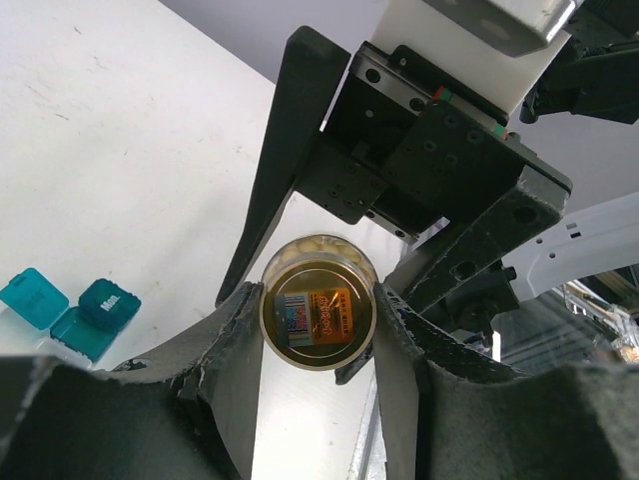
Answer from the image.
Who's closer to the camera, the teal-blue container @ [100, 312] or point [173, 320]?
the teal-blue container @ [100, 312]
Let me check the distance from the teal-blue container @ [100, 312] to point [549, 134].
63.1 cm
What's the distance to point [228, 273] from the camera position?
17.7 cm
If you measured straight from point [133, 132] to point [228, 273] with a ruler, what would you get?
33.1 cm
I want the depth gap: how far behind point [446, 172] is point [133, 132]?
27.2 cm
